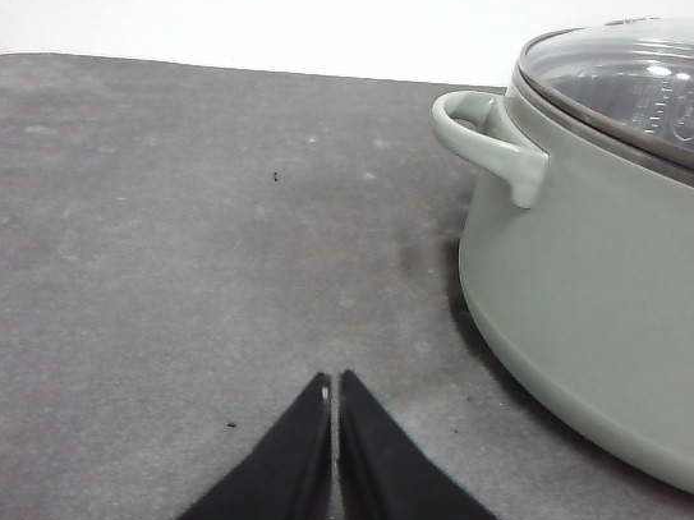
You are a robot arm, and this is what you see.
Between pixel (306, 93) and the steamer at pixel (607, 262), which is nearer the lens? Format: JSON Answer: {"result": "steamer at pixel (607, 262)"}
Identify the one closer to the camera: pixel (642, 331) or pixel (421, 460). Format: JSON Answer: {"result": "pixel (421, 460)"}
Out of pixel (201, 31) and pixel (352, 362), which one is the farther away? Format: JSON Answer: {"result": "pixel (201, 31)"}
Camera distance of pixel (538, 374) (inches)? Format: JSON Answer: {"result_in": 10.0}
i need the depth for pixel (107, 360)
(Unit: inches) Format: JSON Answer: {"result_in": 11.2}
What's the spatial distance between the steamer at pixel (607, 262) and pixel (201, 31) (inches)? Format: JSON Answer: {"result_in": 23.7}
